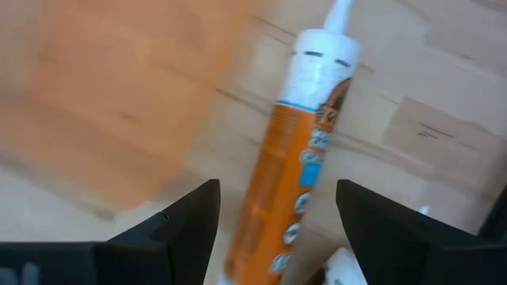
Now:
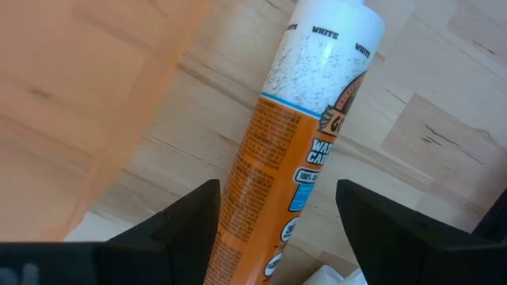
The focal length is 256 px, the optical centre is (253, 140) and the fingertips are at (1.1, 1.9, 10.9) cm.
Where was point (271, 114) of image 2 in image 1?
[280, 114]
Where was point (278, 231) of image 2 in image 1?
[292, 203]
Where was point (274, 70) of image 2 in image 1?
[283, 84]
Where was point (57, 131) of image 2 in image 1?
[134, 141]
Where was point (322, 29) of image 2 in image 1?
[311, 52]
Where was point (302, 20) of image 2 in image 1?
[298, 47]
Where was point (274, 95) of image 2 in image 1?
[282, 100]
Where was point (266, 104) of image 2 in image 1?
[277, 107]
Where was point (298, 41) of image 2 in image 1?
[296, 62]
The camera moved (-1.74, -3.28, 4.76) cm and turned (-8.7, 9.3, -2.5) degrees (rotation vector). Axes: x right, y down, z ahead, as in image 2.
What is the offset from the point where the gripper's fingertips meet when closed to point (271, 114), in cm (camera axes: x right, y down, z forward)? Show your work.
Same point in image 1: (280, 114)
Lens distortion: small
Corrected for the turn = (280, 114) rotated by (8.7, -9.3, 2.5) degrees = (240, 74)
Parallax in y = 74 − 114 = -40 px
Pixels from centre = 74 − 140 = -66 px
Depth = (focal length × move down − pixels from centre × move ahead) / parallax = (256 × (-3.28) − (-66) × 4.76) / (-40) = (-839.68 − (-314.16)) / (-40) = -525.52 / (-40) = 13.1 cm
Right of the camera = (x − centre x) × depth / focal length = (271 − 253) × 13.1 / 256 = 0.9 cm
Down from the camera = (y − centre y) × depth / focal length = (114 − 140) × 13.1 / 256 = -1.3 cm
From the fingertips = (right, down, depth) − fingertips = (0.9, -1.3, 13.1) − (1.1, 1.9, 10.9) = (-0.2, -3.2, 2.2) cm
Between the fingers? no
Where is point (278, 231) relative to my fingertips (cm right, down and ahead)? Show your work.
Same point in image 1: (292, 203)
Lens distortion: small
Corrected for the turn = (292, 203) rotated by (8.7, -9.3, 2.5) degrees = (248, 163)
Parallax in y = 163 − 231 = -68 px
Pixels from centre = 163 − 140 = 23 px
Depth = (focal length × move down − pixels from centre × move ahead) / parallax = (256 × (-3.28) − 23 × 4.76) / (-68) = (-839.68 − 109.48) / (-68) = -949.16 / (-68) = 14.0 cm
Right of the camera = (x − centre x) × depth / focal length = (278 − 253) × 14.0 / 256 = 1.4 cm
Down from the camera = (y − centre y) × depth / focal length = (231 − 140) × 14.0 / 256 = 5.0 cm
From the fingertips = (right, down, depth) − fingertips = (1.4, 5.0, 14.0) − (1.1, 1.9, 10.9) = (0.3, 3.1, 3.1) cm
Between the fingers? no
